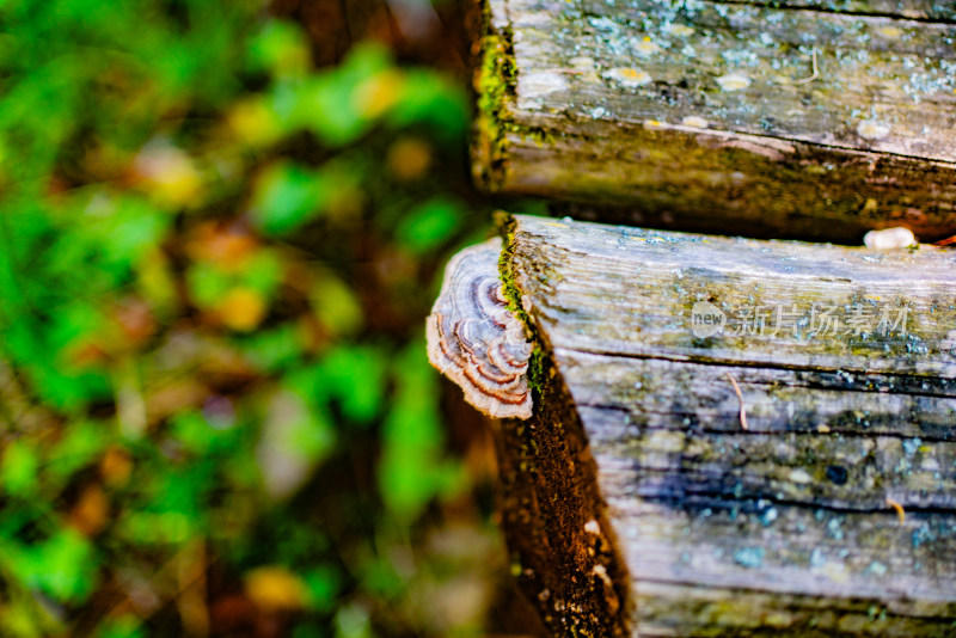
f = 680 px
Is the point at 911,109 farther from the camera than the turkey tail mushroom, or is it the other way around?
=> The point at 911,109.
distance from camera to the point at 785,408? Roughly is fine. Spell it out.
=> Seventeen centimetres.
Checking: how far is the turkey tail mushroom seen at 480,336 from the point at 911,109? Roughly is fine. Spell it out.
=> Sixteen centimetres.
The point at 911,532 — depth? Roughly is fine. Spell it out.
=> Seventeen centimetres.
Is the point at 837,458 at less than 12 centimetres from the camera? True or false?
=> False.
